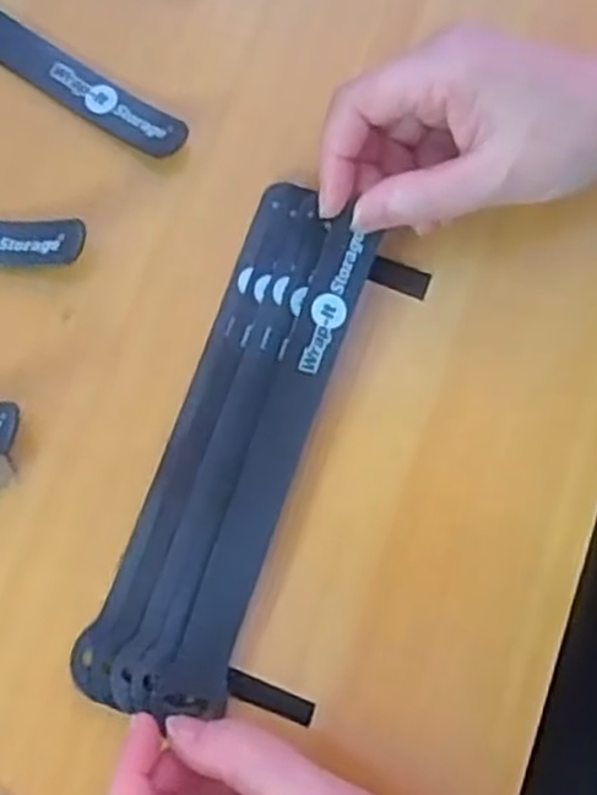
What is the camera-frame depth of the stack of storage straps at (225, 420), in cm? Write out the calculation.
Edge pixels: (344, 216), (133, 712)
True size across the line of sight ≈ 19.8 cm
Size in pixels = √((344 − 133)² + (712 − 216)²) = 539 px
Focal length ≈ 880 px
Distance from the camera = focal length × true size ÷ size in pixels = 880 × 19.8 ÷ 539 = 32.3 cm
